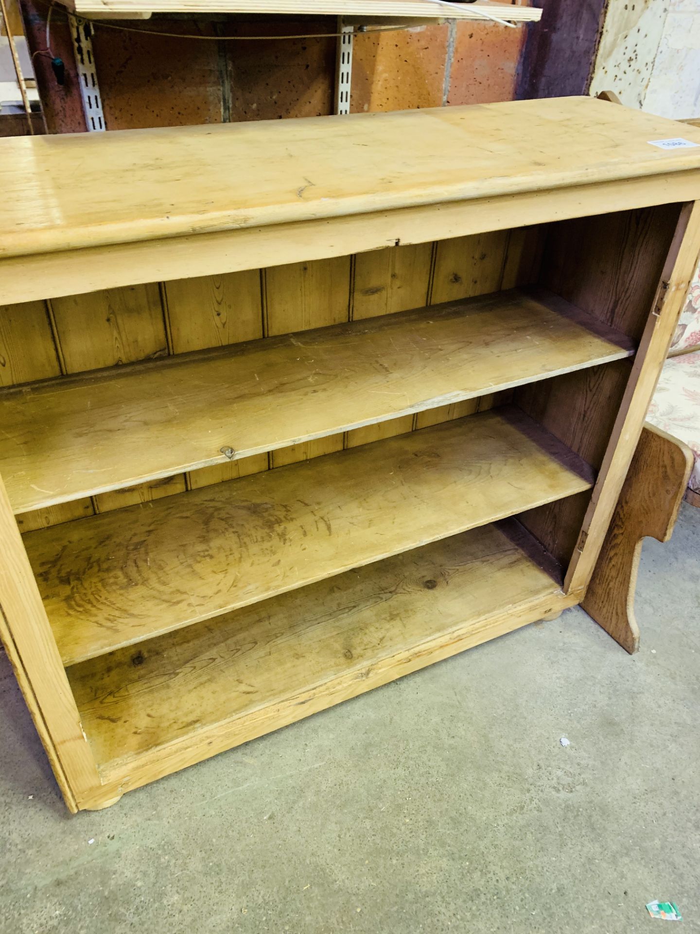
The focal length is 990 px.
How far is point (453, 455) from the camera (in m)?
2.007
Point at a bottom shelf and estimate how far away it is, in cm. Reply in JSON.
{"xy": [306, 651], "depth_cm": 191.0}
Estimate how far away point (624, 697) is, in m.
1.985
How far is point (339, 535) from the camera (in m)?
1.804
